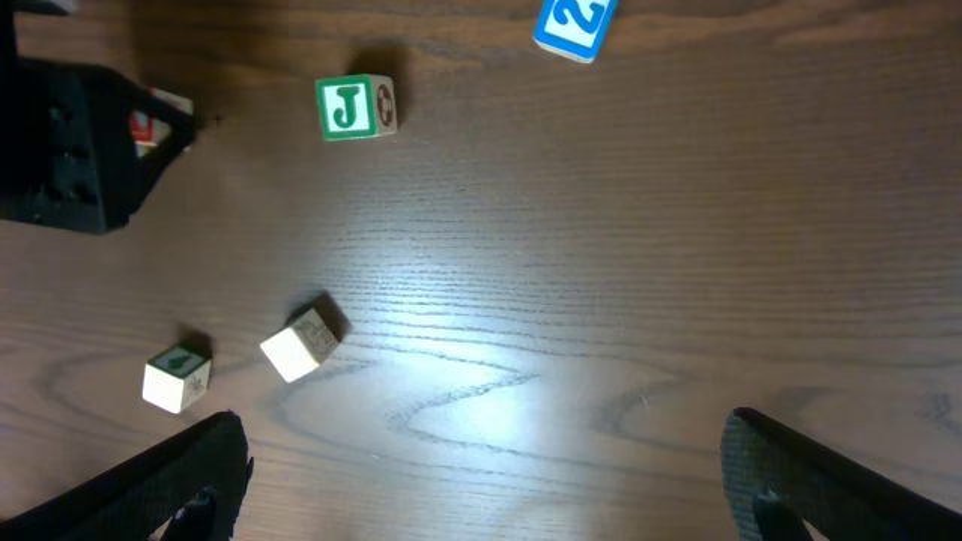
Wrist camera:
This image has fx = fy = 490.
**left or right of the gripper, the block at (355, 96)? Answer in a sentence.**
In this image, the block at (355, 96) sits on the gripper's left.

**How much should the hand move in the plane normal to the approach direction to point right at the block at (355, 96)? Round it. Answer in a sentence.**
The alignment correction needed for the block at (355, 96) in gripper coordinates is 2in left and 2in up.

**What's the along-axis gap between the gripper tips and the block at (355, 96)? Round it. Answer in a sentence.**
Counting only the direction the gripper points, the block at (355, 96) is ahead of the jaw tips by 7in.

